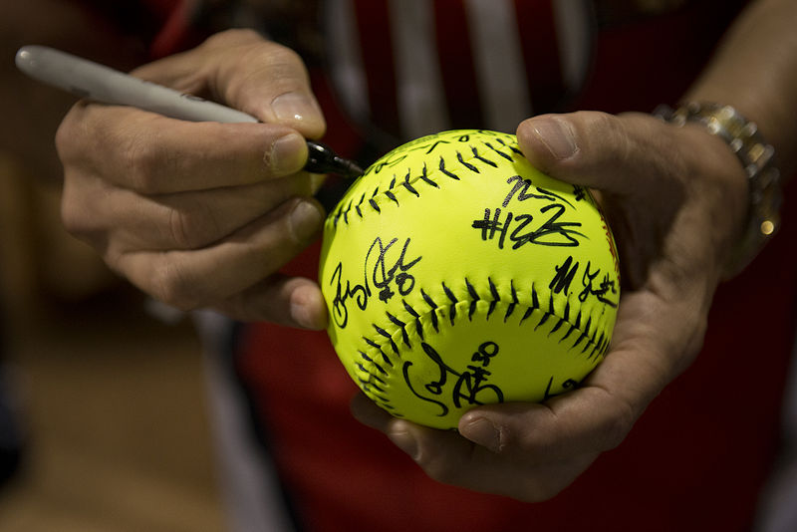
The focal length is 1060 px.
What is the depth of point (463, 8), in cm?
40.8
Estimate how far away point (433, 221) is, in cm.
31.9
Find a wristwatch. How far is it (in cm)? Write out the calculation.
Pixel: (753, 168)
Opposite edges: (713, 105), (767, 240)
Size in pixels = √((767 − 713)² + (240 − 105)²) = 145 px
Real size ≈ 5.2 cm
Depth = focal length × real size / size in pixels = 1060 × 5.2 / 145 = 38.0 cm
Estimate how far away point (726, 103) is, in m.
0.379
